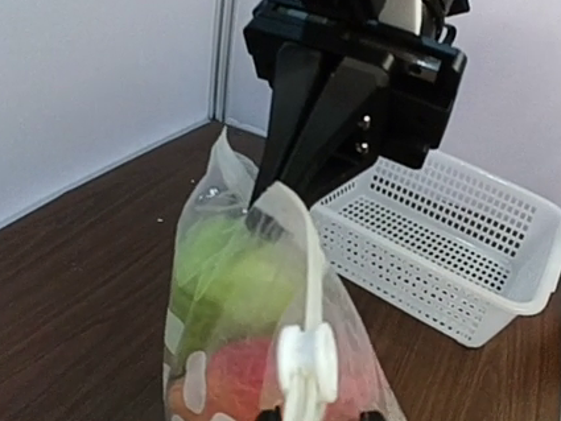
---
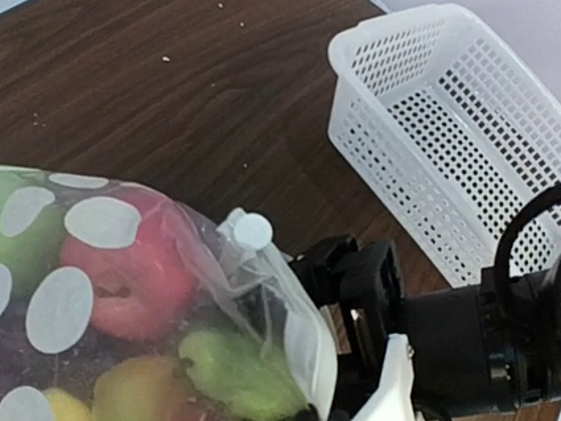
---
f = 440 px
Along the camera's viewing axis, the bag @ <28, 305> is 19 cm out.
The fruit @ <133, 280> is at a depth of 19 cm.
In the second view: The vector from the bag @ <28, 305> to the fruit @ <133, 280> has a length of 6 cm.
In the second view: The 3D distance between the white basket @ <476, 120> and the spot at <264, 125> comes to 27 cm.
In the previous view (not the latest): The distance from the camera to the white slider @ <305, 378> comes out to 9 cm.
